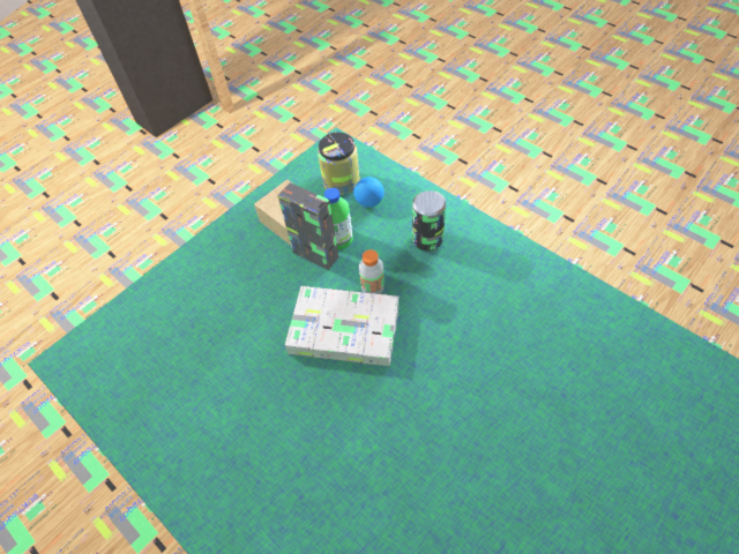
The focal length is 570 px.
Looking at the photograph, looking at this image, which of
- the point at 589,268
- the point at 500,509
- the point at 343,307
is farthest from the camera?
the point at 589,268

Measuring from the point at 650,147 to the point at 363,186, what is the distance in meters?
1.49

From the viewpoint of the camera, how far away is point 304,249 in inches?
47.01

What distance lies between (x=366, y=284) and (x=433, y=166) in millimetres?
1200

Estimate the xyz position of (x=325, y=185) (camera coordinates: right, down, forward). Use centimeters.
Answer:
(-10.2, -21.1, 131.9)

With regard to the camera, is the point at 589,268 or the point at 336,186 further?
the point at 589,268

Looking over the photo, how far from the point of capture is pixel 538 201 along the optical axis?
208.7 cm

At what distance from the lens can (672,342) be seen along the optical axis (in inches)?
41.95

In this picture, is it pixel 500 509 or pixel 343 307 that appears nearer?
pixel 500 509

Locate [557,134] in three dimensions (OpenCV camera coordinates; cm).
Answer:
(74.6, -56.7, 228.2)

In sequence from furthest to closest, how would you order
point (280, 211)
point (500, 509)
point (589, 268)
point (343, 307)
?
point (589, 268) > point (280, 211) > point (343, 307) > point (500, 509)

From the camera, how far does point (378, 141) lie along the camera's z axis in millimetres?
2318

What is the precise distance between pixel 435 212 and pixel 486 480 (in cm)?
49.7

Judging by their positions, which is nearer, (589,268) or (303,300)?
(303,300)

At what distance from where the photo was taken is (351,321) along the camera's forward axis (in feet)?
3.58

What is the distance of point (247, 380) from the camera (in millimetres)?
1070

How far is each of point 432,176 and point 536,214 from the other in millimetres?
414

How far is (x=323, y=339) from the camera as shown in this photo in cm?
107.2

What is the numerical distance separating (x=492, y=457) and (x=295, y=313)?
0.45 metres

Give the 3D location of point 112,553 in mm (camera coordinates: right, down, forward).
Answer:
(-665, 715, 1485)

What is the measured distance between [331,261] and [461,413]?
16.15 inches

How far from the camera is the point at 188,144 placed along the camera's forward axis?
237.1cm

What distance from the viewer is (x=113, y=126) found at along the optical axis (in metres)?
2.47
